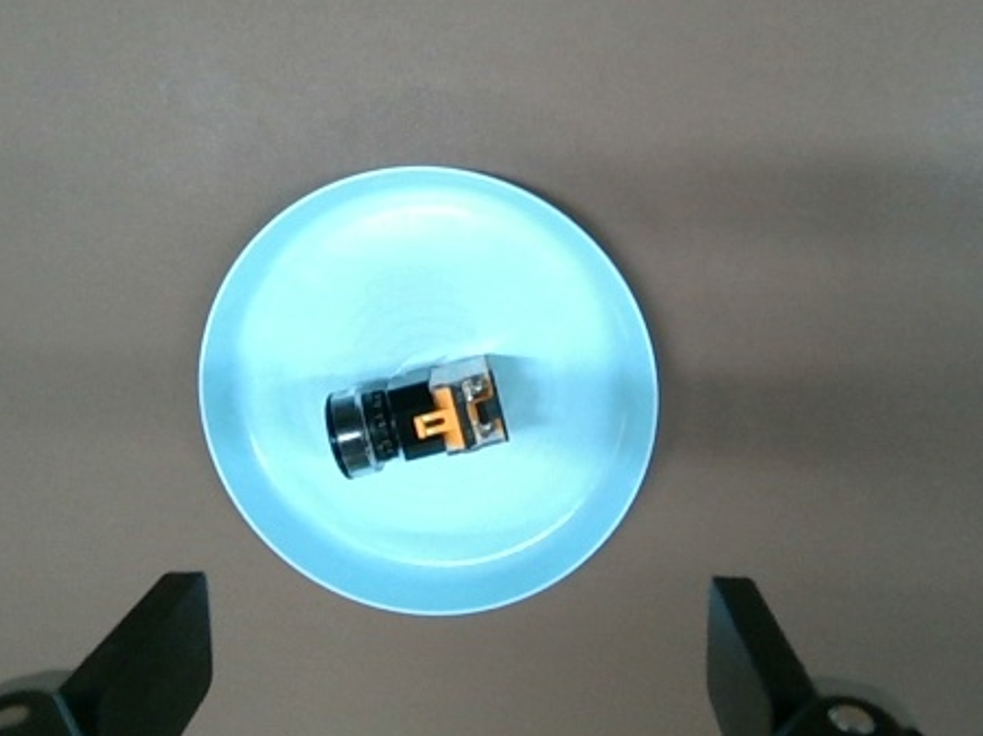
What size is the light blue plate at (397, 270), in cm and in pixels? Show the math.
True size ≈ 18.5 cm
Edge pixels: (200, 389), (657, 389)
Size in the image = 657 - 200 = 457 px
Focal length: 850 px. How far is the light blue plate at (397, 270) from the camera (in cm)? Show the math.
Distance from the camera = focal length * true size / size in the image = 850 * 18.5 / 457 = 34.4 cm
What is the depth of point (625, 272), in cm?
34.2
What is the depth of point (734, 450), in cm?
35.0
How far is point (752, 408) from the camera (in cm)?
34.7
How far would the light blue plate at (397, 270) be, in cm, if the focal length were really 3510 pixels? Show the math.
Distance from the camera = focal length * true size / size in the image = 3510 * 18.5 / 457 = 142.1 cm
